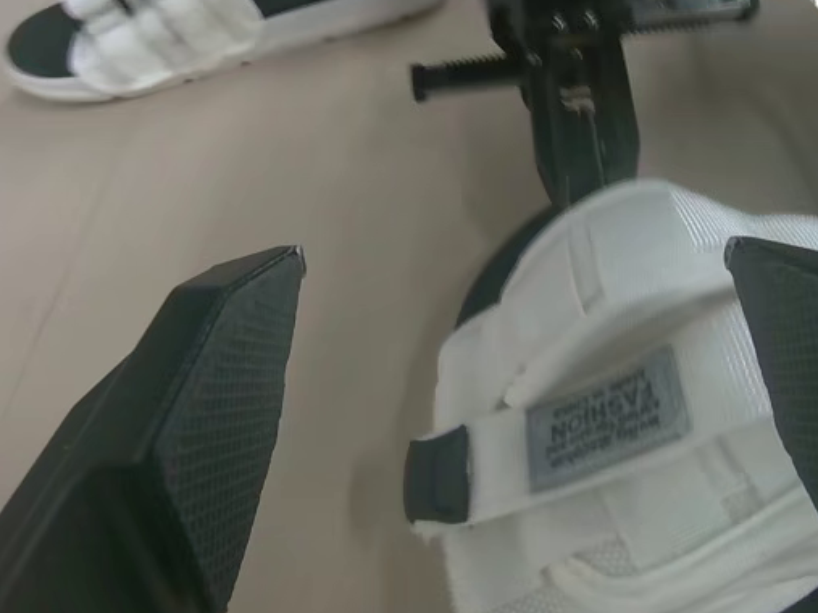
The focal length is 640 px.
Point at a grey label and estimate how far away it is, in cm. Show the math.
Position in the image: (631, 413)
Edge pixels: (589, 389), (621, 462)
Size in the image = √((621 - 589)² + (462 - 389)²) = 80 px
Physical size ≈ 1.7 cm
Depth = focal length · physical size / size in the image = 640 · 1.7 / 80 = 13.6 cm
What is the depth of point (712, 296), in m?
0.123
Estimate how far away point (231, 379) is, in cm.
7.3
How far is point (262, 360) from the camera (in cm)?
8.3
